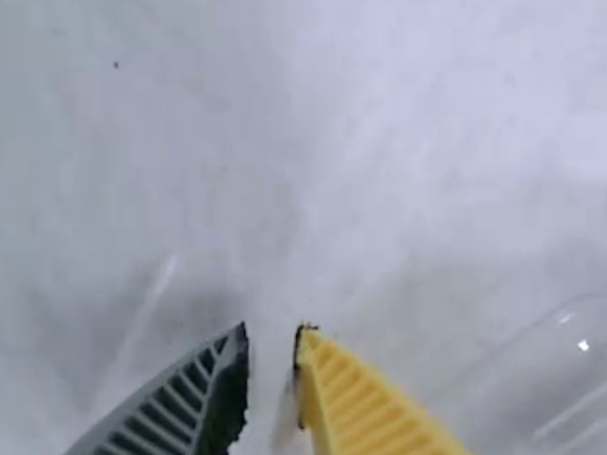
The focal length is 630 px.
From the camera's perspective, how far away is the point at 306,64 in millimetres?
126

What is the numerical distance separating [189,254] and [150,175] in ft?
0.059

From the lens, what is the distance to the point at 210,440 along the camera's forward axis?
0.099 m

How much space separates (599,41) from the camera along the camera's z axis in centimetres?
13.1

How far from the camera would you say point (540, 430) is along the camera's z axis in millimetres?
144

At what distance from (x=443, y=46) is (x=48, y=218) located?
86 mm

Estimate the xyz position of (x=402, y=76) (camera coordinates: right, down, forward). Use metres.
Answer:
(0.020, -0.030, 0.129)

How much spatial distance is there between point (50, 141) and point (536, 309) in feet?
0.353

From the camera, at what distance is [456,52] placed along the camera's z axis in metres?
0.129

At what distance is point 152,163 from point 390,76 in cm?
5.1

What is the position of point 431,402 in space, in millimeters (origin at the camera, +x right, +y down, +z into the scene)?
(29, 39, 140)

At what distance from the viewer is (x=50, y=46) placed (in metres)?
0.121

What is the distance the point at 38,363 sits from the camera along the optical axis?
13.0cm

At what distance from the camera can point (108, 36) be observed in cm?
12.2

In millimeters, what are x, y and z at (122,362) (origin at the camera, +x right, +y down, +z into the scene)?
(-38, 28, 132)

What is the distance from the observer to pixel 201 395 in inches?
4.10

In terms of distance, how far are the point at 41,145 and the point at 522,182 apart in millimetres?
98

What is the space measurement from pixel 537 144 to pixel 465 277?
3.1cm
